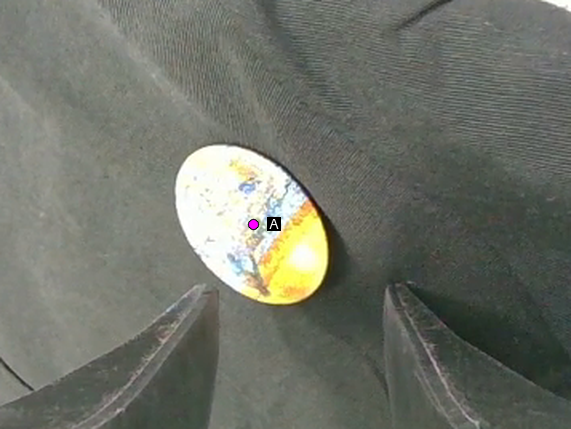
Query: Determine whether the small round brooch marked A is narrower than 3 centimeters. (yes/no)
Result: no
